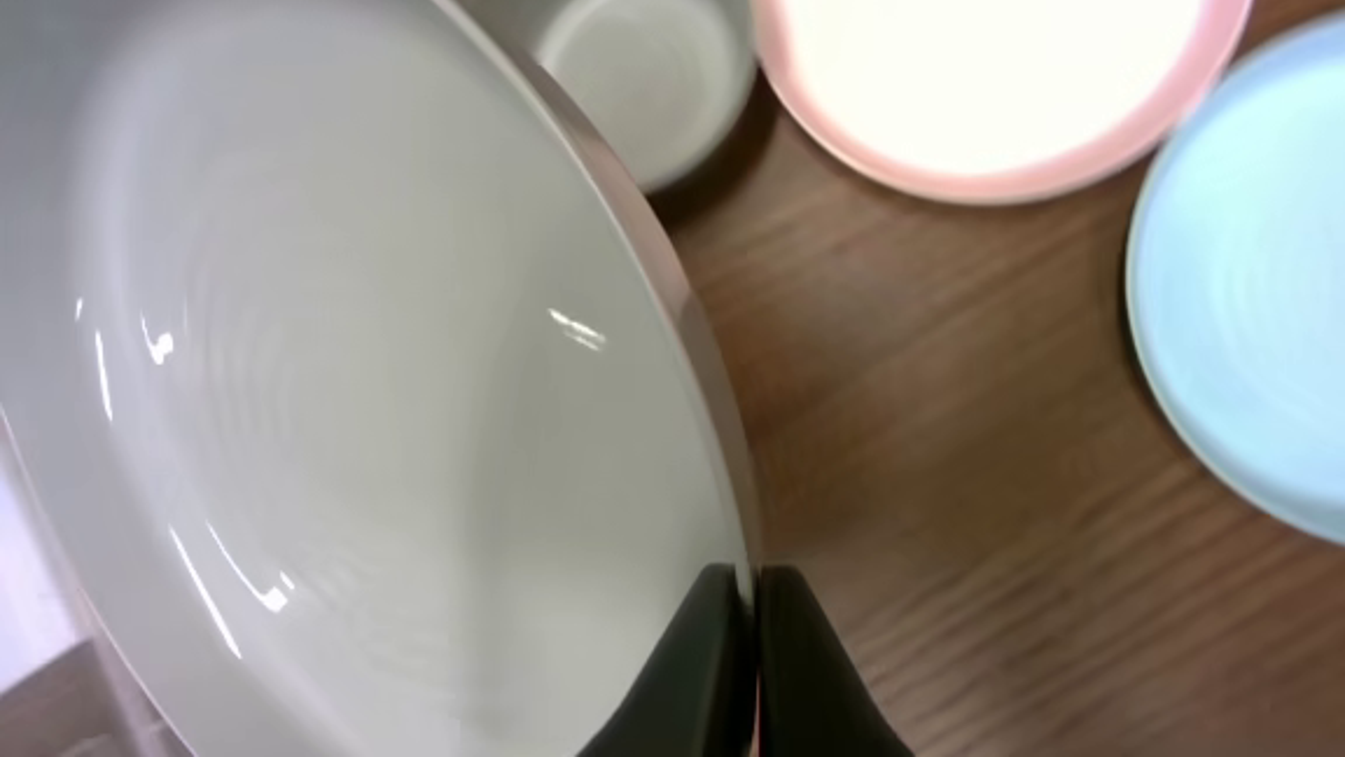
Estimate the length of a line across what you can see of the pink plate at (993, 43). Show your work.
Actual size ≈ 17.1 cm
Opposite edges: (764, 60), (1227, 60)
Apparent size = 1227 - 764 = 463 px
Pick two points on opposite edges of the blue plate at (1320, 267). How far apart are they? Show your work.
Actual size ≈ 18.0 cm
Opposite edges: (1309, 24), (1309, 531)
Apparent size = 531 - 24 = 507 px
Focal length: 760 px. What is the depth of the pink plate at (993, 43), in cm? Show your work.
Distance from the camera = focal length · actual size / apparent size = 760 · 17.1 / 463 = 28.1 cm
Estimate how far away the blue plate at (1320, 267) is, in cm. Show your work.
Distance from the camera = focal length · actual size / apparent size = 760 · 18.0 / 507 = 27.0 cm
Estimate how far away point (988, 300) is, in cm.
29.1
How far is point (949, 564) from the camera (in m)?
0.291
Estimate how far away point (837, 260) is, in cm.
30.2
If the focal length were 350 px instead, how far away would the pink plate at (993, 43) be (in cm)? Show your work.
Distance from the camera = focal length · actual size / apparent size = 350 · 17.1 / 463 = 12.9 cm
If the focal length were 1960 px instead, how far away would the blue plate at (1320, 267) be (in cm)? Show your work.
Distance from the camera = focal length · actual size / apparent size = 1960 · 18.0 / 507 = 69.6 cm
